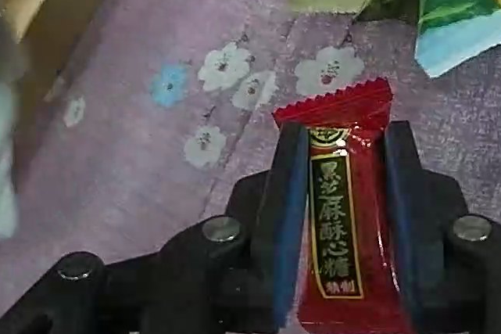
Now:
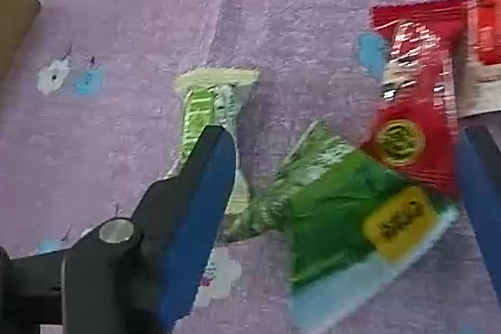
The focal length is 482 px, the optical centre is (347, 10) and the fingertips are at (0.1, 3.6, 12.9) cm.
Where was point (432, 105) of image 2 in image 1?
out of view
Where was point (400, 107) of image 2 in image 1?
out of view
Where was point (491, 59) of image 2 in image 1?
out of view
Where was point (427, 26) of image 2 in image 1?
out of view
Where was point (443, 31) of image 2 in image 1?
out of view
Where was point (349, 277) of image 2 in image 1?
[474, 27]
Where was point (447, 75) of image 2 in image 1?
out of view
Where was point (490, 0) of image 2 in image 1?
out of view
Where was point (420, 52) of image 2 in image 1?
out of view
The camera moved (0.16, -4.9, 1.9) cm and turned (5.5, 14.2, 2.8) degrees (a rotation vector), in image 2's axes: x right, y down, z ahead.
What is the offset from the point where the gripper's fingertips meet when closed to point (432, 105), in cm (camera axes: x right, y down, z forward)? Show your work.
Match in image 1: out of view, so can't triangulate
Depth by eye ≈ 13.6 cm
Right of the camera = (x - centre x) × depth / focal length = (432 - 347) × 13.6 / 482 = 2.4 cm
Down from the camera = (y - centre y) × depth / focal length = (105 - 10) × 13.6 / 482 = 2.7 cm
From the fingertips = (right, down, depth) - fingertips = (2.4, 2.7, 13.6) - (0.1, 3.6, 12.9) = (2.3, -0.9, 0.7) cm
Would the fingertips close on that exact spot? maybe
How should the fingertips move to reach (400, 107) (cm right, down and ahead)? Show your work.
Match in image 1: out of view, so can't triangulate
Depth by eye ≈ 13.8 cm
Right of the camera = (x - centre x) × depth / focal length = (400 - 347) × 13.8 / 482 = 1.5 cm
Down from the camera = (y - centre y) × depth / focal length = (107 - 10) × 13.8 / 482 = 2.8 cm
From the fingertips = (right, down, depth) - fingertips = (1.5, 2.8, 13.8) - (0.1, 3.6, 12.9) = (1.4, -0.8, 0.9) cm
Would the fingertips close on that exact spot? maybe
